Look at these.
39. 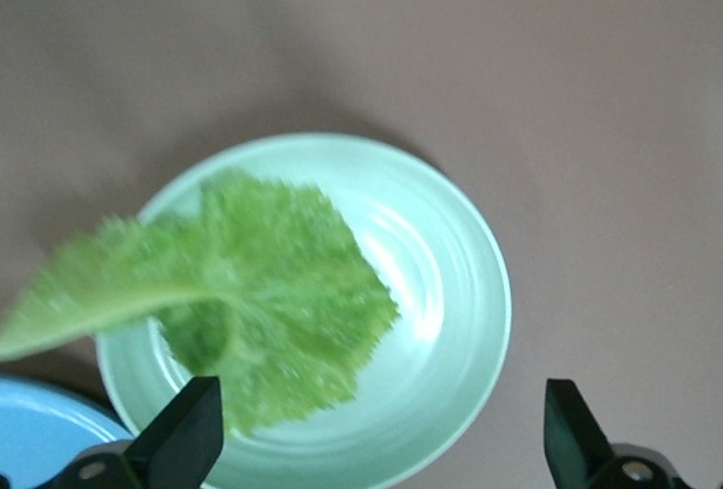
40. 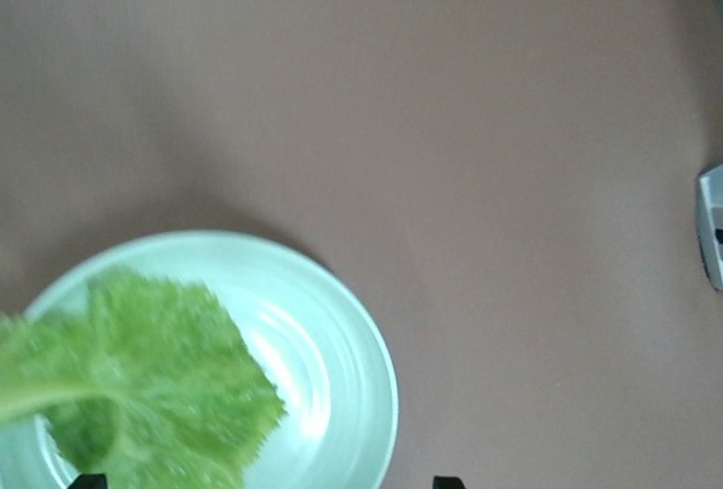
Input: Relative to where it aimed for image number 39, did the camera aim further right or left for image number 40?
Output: right
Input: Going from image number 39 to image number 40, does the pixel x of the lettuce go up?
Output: no
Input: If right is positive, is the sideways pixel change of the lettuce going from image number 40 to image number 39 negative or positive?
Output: positive
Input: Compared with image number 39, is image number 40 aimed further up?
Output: yes
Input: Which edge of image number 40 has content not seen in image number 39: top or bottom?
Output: top
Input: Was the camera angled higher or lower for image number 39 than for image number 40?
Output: lower
